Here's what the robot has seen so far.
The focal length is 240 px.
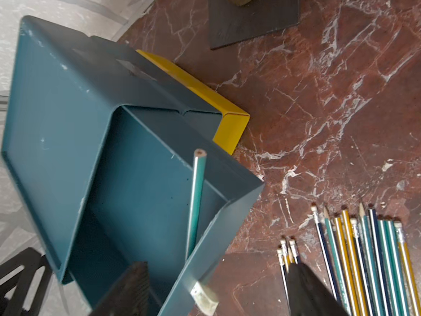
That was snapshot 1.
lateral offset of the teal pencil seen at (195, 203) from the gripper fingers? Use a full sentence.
The lateral shift required before the jaws line up with the teal pencil seen at (195, 203) is 1.4 cm to the left.
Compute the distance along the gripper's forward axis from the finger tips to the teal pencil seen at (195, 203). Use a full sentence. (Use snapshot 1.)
In the gripper's forward direction, the gap from the tips to the teal pencil seen at (195, 203) measures 4.8 cm.
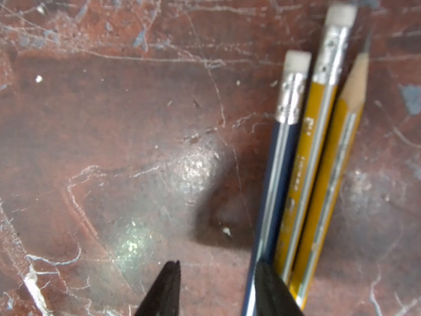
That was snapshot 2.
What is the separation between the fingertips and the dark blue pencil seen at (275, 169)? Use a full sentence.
The dark blue pencil seen at (275, 169) is located 4.5 cm from the end effector's fingertips.
